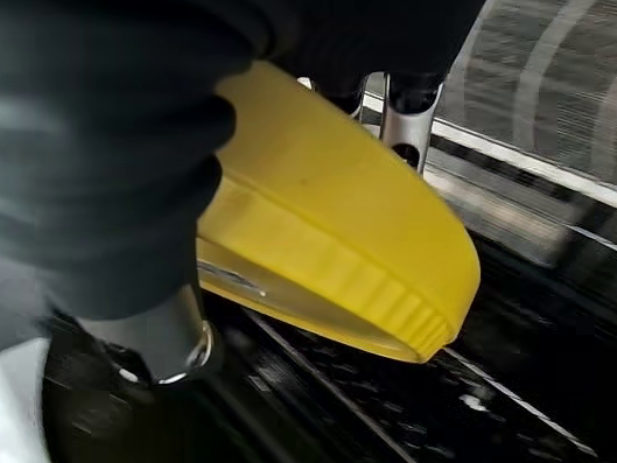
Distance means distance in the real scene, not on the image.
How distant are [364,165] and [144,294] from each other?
0.189 feet

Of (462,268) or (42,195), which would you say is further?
(462,268)

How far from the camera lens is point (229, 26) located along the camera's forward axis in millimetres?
50

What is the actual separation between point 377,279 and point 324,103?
4.5 centimetres

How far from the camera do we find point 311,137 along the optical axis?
0.086m

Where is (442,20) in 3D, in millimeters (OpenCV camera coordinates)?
(26, -42, 74)

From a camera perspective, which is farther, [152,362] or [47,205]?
[152,362]

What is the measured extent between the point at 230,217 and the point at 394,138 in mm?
75

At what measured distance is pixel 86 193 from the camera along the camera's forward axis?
5.1 centimetres

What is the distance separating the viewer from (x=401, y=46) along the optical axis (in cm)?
7.9

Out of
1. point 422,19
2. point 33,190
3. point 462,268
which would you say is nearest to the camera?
point 33,190

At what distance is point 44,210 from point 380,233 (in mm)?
69

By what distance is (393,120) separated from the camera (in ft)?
0.415

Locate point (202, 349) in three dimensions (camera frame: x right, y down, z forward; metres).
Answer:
(-0.028, 0.031, 0.098)

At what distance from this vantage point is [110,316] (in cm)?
7.7

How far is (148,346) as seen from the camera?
87 millimetres

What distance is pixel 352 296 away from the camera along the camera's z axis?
0.096m

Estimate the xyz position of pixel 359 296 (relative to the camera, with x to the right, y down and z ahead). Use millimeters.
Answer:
(14, 17, 97)

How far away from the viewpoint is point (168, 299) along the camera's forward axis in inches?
3.10

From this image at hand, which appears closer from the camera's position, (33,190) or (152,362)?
(33,190)

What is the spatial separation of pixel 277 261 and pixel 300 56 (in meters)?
0.046

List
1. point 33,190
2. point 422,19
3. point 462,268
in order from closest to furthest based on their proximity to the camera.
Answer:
point 33,190 → point 422,19 → point 462,268
